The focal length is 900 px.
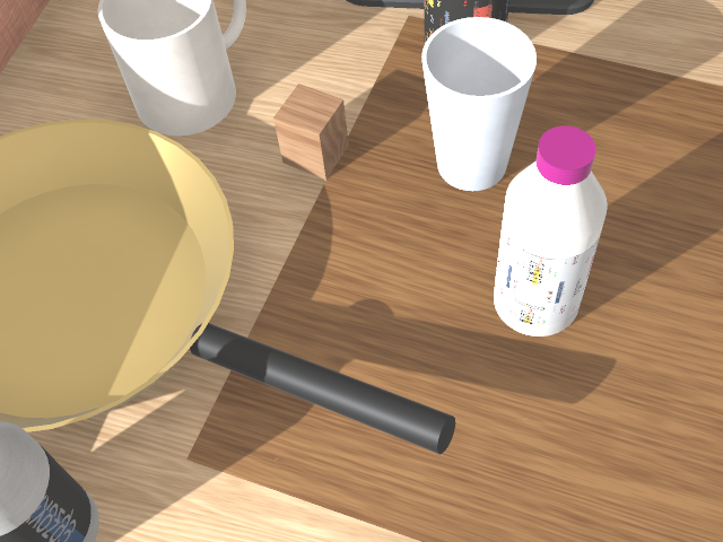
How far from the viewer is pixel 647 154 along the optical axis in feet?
2.167

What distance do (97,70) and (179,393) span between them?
30.7 centimetres

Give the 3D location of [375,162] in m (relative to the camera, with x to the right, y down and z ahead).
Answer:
(0.011, -0.082, 0.672)

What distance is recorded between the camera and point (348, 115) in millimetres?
699

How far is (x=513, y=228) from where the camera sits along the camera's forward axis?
507 millimetres

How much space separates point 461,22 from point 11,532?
405mm

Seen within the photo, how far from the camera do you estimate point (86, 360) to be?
0.594m

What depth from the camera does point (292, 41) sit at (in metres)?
0.747

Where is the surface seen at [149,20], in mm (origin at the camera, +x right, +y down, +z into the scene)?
(-162, -192, 694)

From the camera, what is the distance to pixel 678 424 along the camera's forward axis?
0.547m

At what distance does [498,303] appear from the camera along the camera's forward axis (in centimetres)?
58.6

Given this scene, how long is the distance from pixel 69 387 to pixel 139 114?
9.00 inches

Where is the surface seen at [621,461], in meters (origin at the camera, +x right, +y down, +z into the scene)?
(0.158, 0.115, 0.537)

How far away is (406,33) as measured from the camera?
0.743 meters

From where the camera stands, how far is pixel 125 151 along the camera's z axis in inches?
25.82

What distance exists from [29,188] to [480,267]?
33.4 cm

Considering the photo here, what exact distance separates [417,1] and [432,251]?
0.807ft
